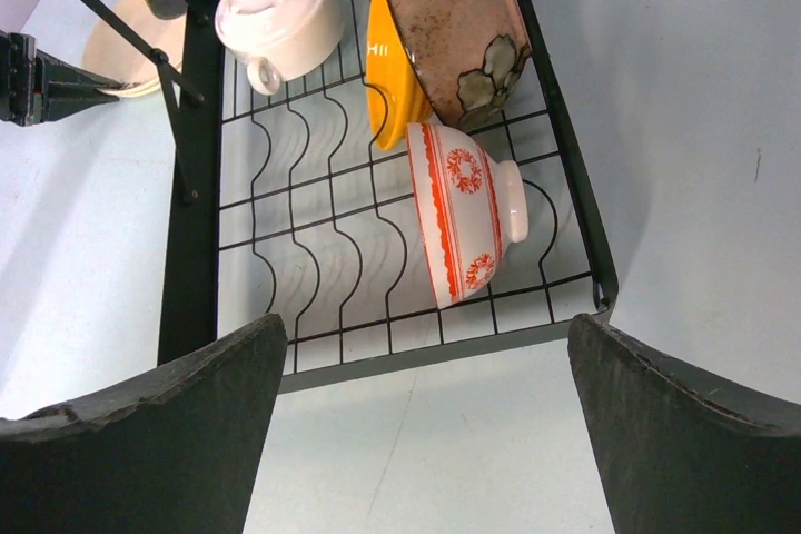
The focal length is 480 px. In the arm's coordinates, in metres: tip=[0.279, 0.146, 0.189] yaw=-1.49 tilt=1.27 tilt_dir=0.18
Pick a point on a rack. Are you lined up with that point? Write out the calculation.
Rack: at (296, 241)
Spot straight below the gripper: (509, 391)
Gap right in the image ≈ -0.152 m
Gap up in the image ≈ 0.115 m
Image right, in the arm's axes = (cos(yaw), sin(yaw)) = (cos(-1.49), sin(-1.49)) = (0.081, -0.997)
Image up, in the arm's axes = (-sin(yaw), cos(yaw)) = (0.997, 0.081)
Move = gap right · image right + gap up · image up = -0.152 · (0.081, -0.997) + 0.115 · (0.997, 0.081) = (0.102, 0.161) m
Goal = tip + move = (0.279, 0.146) + (0.102, 0.161) = (0.381, 0.307) m
Length of the move = √(0.102² + 0.161²) = 0.191 m
Lined up (within 0.02 m)? 0.191 ≥ 0.02, so no
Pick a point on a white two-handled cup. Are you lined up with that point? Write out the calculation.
White two-handled cup: at (279, 33)
Spot straight below the gripper: (509, 391)
Gap right in the image ≈ -0.155 m
Gap up in the image ≈ 0.275 m
Image right, in the arm's axes = (cos(yaw), sin(yaw)) = (cos(-1.49), sin(-1.49)) = (0.081, -0.997)
Image up, in the arm's axes = (-sin(yaw), cos(yaw)) = (0.997, 0.081)
Move = gap right · image right + gap up · image up = -0.155 · (0.081, -0.997) + 0.275 · (0.997, 0.081) = (0.262, 0.177) m
Goal = tip + move = (0.279, 0.146) + (0.262, 0.177) = (0.541, 0.323) m
Length of the move = √(0.262² + 0.177²) = 0.316 m
Lined up (within 0.02 m)? 0.316 ≥ 0.02, so no
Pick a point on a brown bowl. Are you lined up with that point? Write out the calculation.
Brown bowl: at (463, 36)
Spot straight below the gripper: (509, 391)
Gap right in the image ≈ 0.003 m
Gap up in the image ≈ 0.182 m
Image right, in the arm's axes = (cos(yaw), sin(yaw)) = (cos(-1.49), sin(-1.49)) = (0.081, -0.997)
Image up, in the arm's axes = (-sin(yaw), cos(yaw)) = (0.997, 0.081)
Move = gap right · image right + gap up · image up = 0.003 · (0.081, -0.997) + 0.182 · (0.997, 0.081) = (0.182, 0.012) m
Goal = tip + move = (0.279, 0.146) + (0.182, 0.012) = (0.461, 0.158) m
Length of the move = √(0.182² + 0.012²) = 0.182 m
Lined up (within 0.02 m)? 0.182 ≥ 0.02, so no
